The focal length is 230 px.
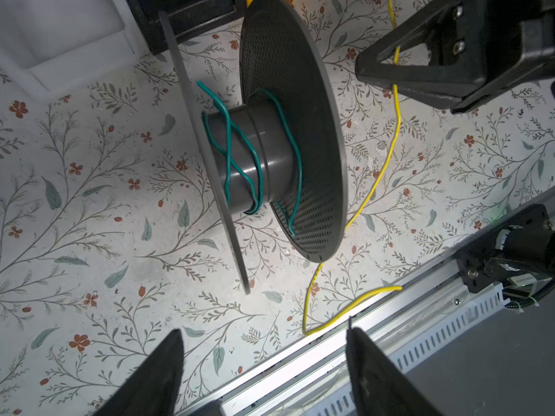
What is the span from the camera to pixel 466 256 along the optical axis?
1.282 feet

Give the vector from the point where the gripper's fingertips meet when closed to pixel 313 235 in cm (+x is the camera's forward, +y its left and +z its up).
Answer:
(7.8, -3.2, 3.2)

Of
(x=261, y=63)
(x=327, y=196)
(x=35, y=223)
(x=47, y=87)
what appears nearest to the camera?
(x=327, y=196)

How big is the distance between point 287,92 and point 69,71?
0.747 feet

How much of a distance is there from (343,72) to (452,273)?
344 mm

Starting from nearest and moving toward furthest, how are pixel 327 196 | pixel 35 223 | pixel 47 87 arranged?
pixel 327 196, pixel 47 87, pixel 35 223

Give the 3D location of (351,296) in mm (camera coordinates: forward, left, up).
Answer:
(345, -106, -120)

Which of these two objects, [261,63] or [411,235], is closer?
[261,63]

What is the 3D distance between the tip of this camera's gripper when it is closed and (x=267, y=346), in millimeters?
250

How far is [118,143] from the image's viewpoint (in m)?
0.264

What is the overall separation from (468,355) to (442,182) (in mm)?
270

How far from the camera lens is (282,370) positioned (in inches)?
12.53

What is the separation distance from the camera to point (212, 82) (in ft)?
0.957

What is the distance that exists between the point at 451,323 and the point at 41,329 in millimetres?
562

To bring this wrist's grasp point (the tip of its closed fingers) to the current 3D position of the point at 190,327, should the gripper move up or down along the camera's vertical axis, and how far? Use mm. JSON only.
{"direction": "down", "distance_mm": 88}

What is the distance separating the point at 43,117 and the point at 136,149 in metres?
0.098

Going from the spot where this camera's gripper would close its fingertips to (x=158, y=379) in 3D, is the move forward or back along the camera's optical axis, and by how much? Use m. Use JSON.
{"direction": "back", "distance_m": 0.024}

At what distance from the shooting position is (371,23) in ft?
1.151

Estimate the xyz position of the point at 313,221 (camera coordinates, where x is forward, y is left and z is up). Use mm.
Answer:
(166, -25, -9)

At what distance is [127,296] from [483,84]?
1.216 feet

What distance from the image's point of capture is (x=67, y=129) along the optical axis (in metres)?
0.250

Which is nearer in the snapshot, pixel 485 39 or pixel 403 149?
pixel 485 39

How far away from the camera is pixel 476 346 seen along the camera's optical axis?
0.406m

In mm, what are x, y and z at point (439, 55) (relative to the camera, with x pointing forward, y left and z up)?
(179, -119, 105)

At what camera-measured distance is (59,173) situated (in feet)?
0.813

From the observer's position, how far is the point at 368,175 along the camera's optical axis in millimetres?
351

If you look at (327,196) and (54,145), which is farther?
(54,145)
